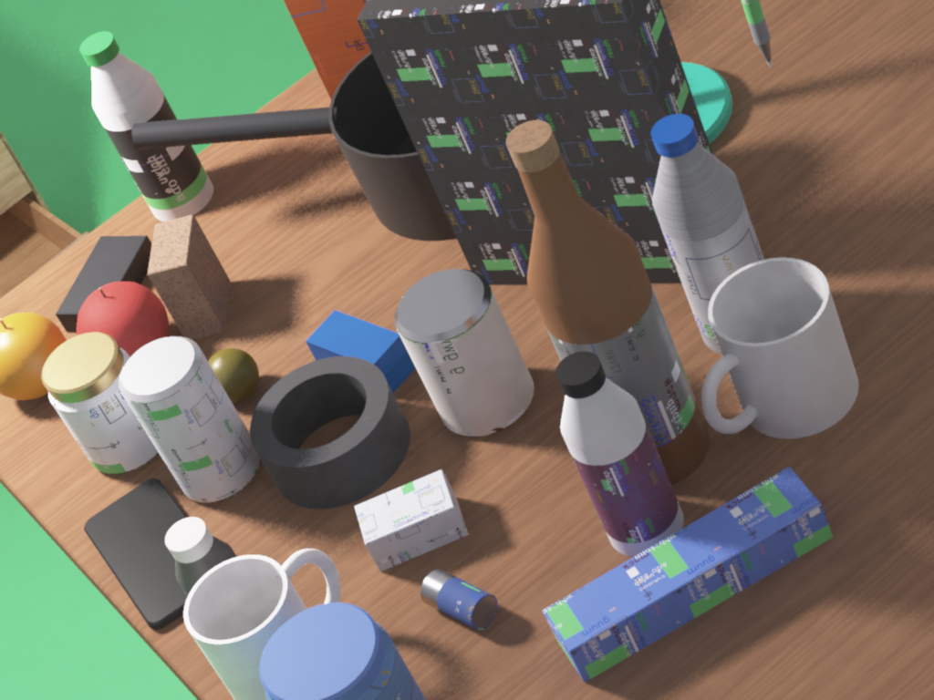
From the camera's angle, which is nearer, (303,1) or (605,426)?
(605,426)

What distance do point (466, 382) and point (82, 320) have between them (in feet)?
1.220

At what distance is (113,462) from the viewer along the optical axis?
1.832 m

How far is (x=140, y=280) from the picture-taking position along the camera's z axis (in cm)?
200.9

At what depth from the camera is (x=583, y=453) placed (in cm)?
154.4

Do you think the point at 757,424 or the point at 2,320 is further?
the point at 2,320

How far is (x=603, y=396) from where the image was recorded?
5.009 ft

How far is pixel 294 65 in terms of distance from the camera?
3.701 meters

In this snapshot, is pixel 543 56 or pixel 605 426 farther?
pixel 543 56

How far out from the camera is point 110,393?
179.3 cm

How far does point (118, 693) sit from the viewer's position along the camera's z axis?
2.879 metres

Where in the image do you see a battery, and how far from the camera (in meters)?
(459, 599), 1.605 meters

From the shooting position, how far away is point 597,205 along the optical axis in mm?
1753

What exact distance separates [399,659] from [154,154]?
0.669 m

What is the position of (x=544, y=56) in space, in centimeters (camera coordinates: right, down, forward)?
(5.4, -20.7, 165.5)

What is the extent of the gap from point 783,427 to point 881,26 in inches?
17.55

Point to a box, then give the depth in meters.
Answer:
(522, 77), 1.677 meters

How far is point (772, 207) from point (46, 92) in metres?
2.289

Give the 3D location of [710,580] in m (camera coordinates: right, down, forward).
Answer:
(0.160, 0.151, 1.543)
